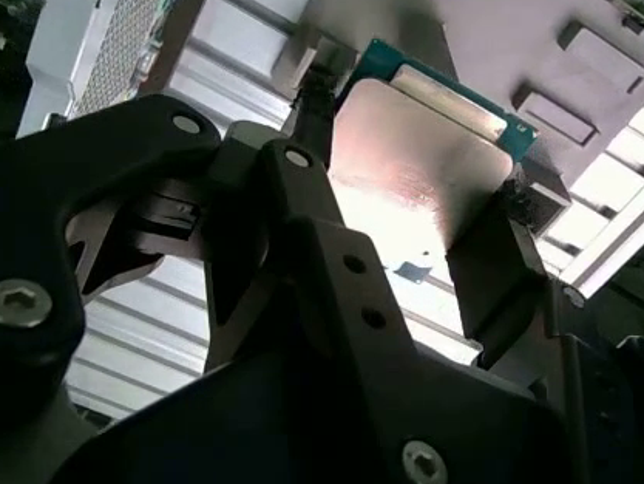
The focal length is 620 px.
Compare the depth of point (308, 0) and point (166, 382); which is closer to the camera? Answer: Point (308, 0).
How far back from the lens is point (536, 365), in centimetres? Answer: 10.1 cm.
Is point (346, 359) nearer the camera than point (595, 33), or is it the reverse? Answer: Point (346, 359).
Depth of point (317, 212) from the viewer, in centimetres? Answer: 9.6 cm.
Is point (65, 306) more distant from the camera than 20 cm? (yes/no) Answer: No.
